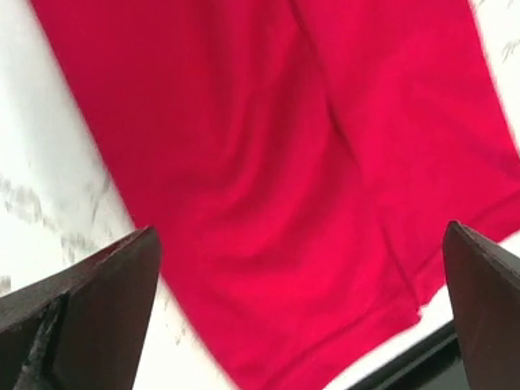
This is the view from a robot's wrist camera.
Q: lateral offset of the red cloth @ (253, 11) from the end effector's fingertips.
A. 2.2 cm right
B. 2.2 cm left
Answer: B
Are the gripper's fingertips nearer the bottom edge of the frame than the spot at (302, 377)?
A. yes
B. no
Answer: B
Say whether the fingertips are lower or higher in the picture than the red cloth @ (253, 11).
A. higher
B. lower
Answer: B
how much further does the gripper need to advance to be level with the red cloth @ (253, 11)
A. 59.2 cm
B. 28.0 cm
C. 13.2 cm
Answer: C
